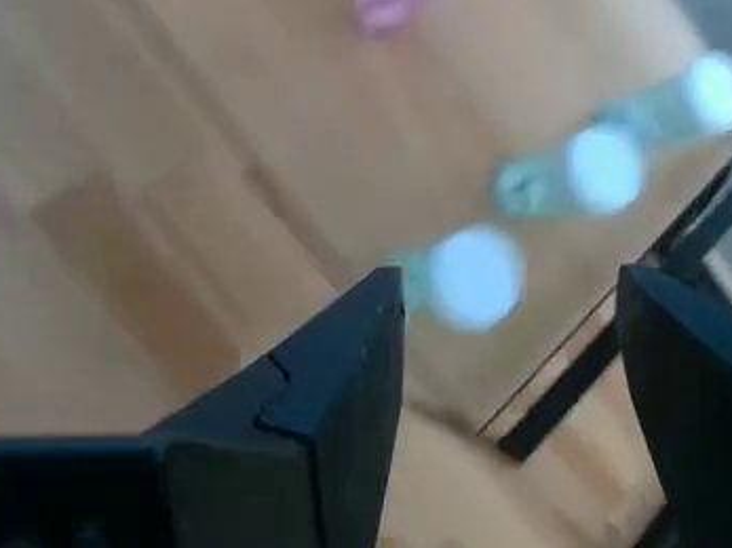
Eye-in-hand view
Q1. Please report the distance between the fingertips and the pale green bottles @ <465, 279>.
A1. 0.085 m

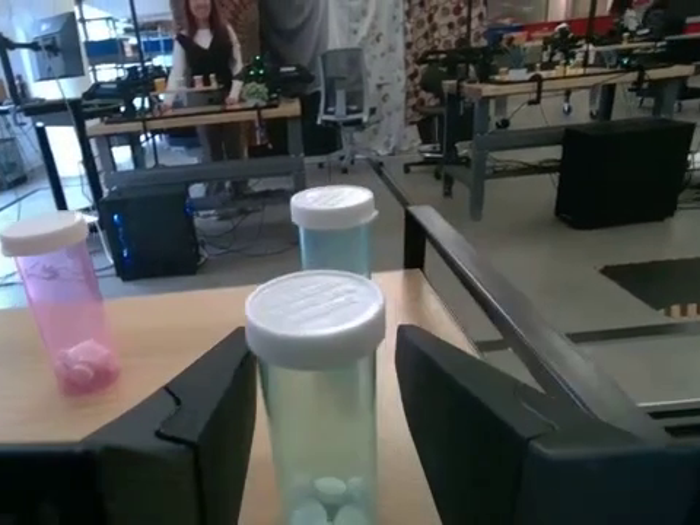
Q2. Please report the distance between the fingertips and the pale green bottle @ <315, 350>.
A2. 0.025 m

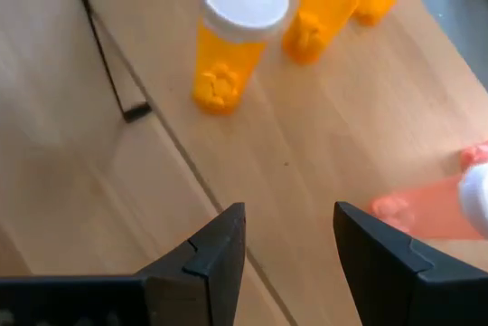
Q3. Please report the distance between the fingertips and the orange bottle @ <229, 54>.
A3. 0.061 m

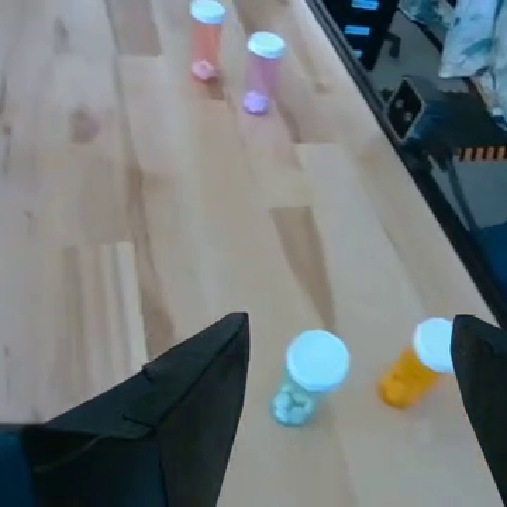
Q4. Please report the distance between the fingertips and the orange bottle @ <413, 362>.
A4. 0.133 m

